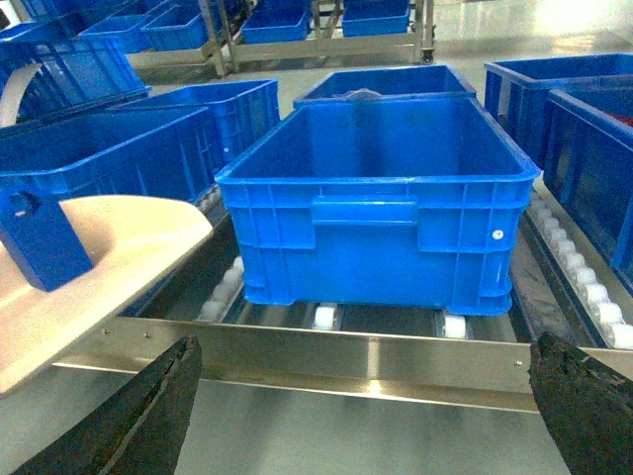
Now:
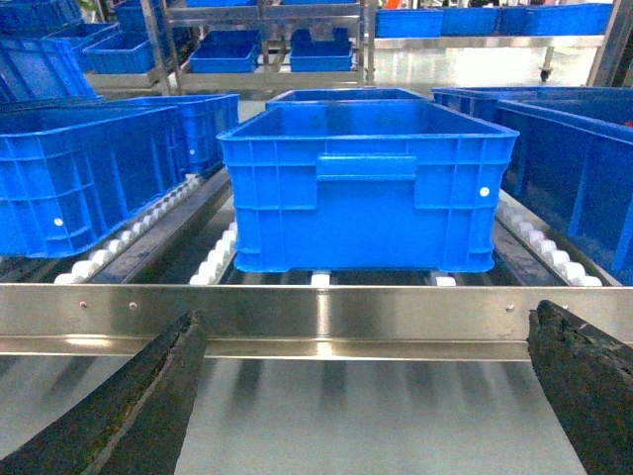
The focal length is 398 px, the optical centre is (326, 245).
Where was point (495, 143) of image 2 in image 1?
[508, 187]
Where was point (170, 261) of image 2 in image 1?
[188, 283]
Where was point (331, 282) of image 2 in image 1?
[336, 316]
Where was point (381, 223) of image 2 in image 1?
[384, 263]
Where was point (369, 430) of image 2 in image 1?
[388, 440]
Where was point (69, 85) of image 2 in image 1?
[119, 80]
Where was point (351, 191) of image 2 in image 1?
[350, 233]
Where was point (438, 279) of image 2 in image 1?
[447, 319]
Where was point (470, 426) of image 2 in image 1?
[493, 445]
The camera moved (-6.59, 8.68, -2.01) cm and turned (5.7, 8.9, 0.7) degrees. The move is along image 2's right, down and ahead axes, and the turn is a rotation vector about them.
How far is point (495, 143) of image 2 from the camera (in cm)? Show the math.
In image 1: (508, 187)
Lens distortion: small
Corrected for the turn = (508, 187) rotated by (-5.7, -8.9, -0.7) degrees = (436, 227)
Disparity in y = 227 - 143 = 84 px
Pixels from centre = 227 - 245 = -18 px
Depth = (focal length · move down - pixels from centre · move ahead) / disparity = (398 · 8.68 - (-18) · (-2.01)) / 84 = (3454.64 - 36.18) / 84 = 3418.46 / 84 = 40.7 cm
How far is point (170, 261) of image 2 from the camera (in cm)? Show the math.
In image 1: (188, 283)
Lens distortion: small
Corrected for the turn = (188, 283) rotated by (-5.7, -8.9, -0.7) degrees = (112, 330)
Disparity in y = 330 - 261 = 69 px
Pixels from centre = 330 - 245 = 85 px
Depth = (focal length · move down - pixels from centre · move ahead) / disparity = (398 · 8.68 - 85 · (-2.01)) / 69 = (3454.64 - (-170.85)) / 69 = 3625.49 / 69 = 52.5 cm
